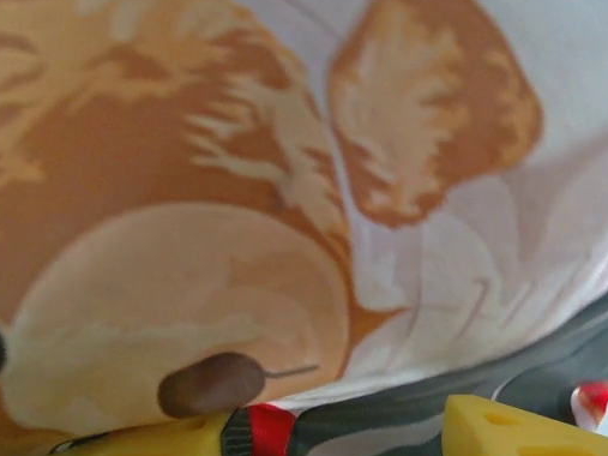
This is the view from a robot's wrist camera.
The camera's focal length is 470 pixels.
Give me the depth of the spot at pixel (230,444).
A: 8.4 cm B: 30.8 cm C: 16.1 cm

A

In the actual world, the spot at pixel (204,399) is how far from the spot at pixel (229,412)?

1.2 cm

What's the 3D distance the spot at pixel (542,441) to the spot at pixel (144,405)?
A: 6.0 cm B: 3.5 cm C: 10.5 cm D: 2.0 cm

A

